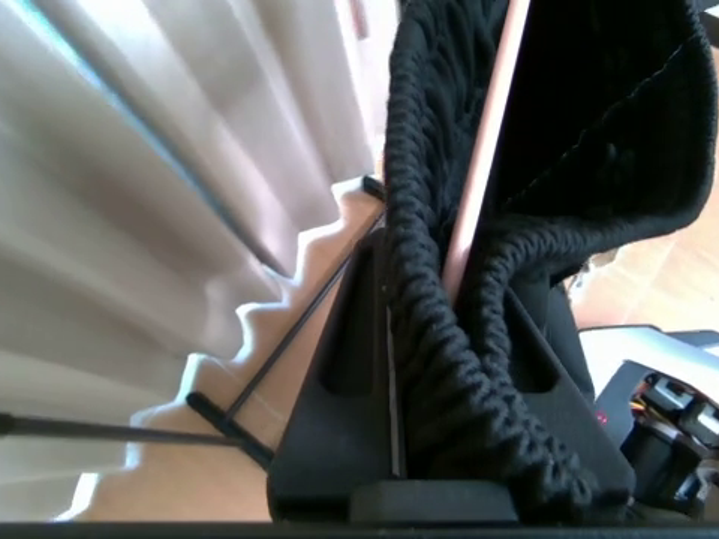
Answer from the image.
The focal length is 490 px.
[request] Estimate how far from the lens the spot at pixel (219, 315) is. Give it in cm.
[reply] 121.1cm
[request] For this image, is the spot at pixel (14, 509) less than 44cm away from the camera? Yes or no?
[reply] no
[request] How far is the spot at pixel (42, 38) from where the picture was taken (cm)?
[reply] 53.2cm
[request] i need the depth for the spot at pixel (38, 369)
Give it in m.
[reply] 0.849m
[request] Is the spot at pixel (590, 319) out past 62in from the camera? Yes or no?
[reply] no
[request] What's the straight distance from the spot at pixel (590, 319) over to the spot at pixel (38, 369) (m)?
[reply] 1.180m
